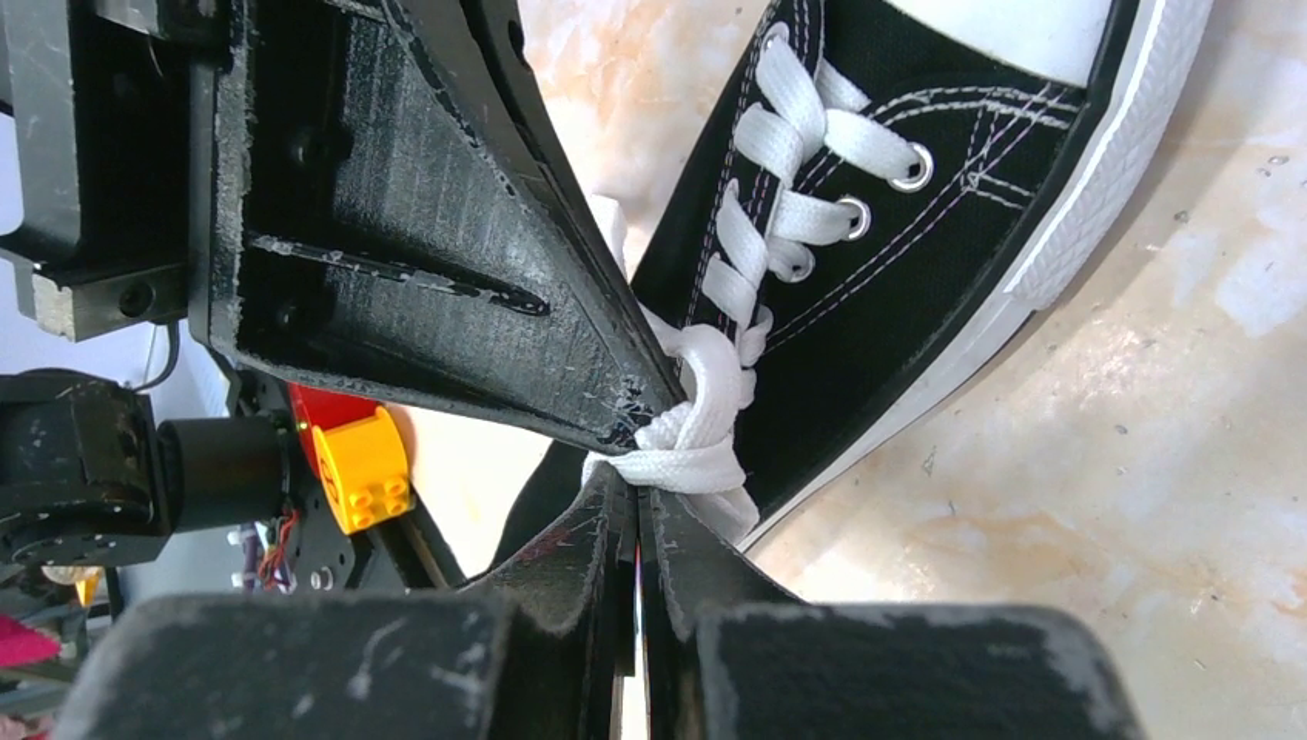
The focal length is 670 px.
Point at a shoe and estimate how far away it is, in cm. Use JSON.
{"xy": [933, 131], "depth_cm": 12.7}
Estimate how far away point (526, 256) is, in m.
0.114
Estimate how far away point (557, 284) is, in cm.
11.5
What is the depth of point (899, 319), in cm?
14.1
